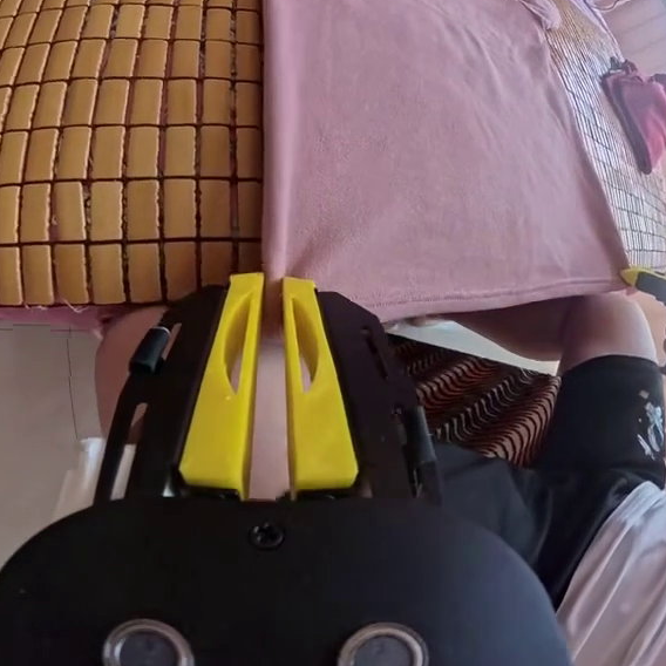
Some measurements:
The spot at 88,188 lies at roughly 0.165 metres from the camera.
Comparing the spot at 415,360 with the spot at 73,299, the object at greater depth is the spot at 415,360.
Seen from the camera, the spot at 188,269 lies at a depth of 0.206 metres.
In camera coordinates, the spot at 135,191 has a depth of 0.179 metres.
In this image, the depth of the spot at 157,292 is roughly 0.202 metres.
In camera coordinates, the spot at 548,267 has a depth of 0.366 metres.
